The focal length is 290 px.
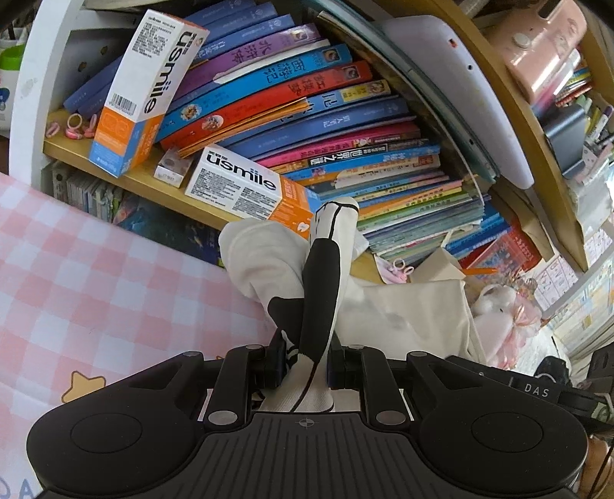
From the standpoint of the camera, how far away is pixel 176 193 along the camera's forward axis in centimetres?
23.8

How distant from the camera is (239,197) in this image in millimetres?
257

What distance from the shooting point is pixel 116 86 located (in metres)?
0.151

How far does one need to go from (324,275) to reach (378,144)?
22.4 cm

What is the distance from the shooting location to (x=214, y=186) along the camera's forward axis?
0.243 metres

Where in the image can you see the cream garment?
(268, 260)

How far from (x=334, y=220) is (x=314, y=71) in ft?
0.644

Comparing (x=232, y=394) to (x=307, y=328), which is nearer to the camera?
(x=232, y=394)

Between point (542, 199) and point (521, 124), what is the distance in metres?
0.229

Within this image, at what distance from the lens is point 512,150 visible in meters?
0.207

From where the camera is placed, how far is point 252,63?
22.1 centimetres

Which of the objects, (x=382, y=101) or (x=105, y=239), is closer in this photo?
(x=105, y=239)

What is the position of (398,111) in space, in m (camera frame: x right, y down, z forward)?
(0.101, -0.165, 0.275)

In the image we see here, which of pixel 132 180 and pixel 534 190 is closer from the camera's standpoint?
pixel 132 180

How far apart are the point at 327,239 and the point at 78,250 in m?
0.197

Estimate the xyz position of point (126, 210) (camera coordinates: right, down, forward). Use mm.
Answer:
(-196, -53, 259)

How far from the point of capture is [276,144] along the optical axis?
285 mm

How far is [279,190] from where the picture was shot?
0.275 meters
